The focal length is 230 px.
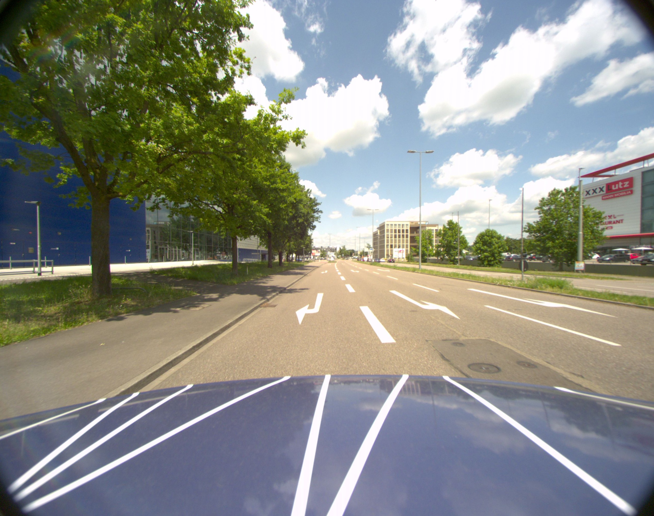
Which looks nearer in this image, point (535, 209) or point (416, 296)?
point (416, 296)

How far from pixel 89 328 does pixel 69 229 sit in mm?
24369

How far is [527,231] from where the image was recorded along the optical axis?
96.1ft

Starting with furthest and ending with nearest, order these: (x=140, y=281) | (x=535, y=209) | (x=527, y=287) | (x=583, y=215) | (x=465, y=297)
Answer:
(x=535, y=209) > (x=583, y=215) > (x=140, y=281) > (x=527, y=287) > (x=465, y=297)

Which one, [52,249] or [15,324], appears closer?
[15,324]

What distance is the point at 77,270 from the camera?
17.8 m

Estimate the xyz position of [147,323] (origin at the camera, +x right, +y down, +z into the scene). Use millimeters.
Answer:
(-4540, 1578, 5763)

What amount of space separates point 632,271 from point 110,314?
4385 centimetres

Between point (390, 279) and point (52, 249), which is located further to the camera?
point (52, 249)

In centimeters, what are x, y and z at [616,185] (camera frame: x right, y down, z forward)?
(8626, -2265, 6879)

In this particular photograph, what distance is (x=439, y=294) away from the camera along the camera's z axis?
9.74 metres

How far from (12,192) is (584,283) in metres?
41.5

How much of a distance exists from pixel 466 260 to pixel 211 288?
59792mm

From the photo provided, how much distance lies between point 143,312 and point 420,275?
63.0 feet

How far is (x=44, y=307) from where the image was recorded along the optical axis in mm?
6831

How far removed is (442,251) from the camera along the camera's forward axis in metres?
53.3

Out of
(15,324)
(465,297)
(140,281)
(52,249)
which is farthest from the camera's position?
(52,249)

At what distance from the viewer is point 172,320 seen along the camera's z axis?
6.08 m

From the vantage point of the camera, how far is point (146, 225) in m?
30.3

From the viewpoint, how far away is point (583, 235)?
25.7 m

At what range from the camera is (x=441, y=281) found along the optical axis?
49.4 feet

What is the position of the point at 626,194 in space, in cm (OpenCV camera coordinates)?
(8666, -1907, 6666)

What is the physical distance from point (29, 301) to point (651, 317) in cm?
1748
